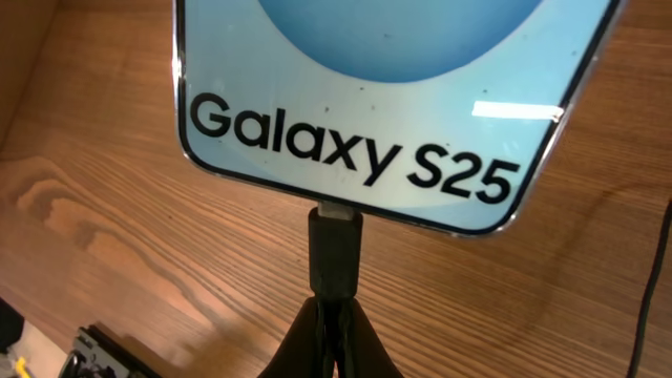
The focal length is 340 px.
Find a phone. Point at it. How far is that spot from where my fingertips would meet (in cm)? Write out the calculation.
Where the fingertips would meet: at (331, 313), depth ≈ 9.5 cm
Phone: at (383, 106), depth ≈ 6.0 cm
Ahead = object depth − fingertip depth = 6.0 − 9.5 = -3.5 cm
Right of the fingertips ≈ 0.9 cm
Down from the fingertips ≈ -4.9 cm
Straight-line distance = √(ahead² + right² + down²) = √((-3.5)² + 0.9² + (-4.9)²) = 6.1 cm
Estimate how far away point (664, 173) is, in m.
0.27
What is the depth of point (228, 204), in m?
0.42
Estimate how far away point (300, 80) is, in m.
0.06
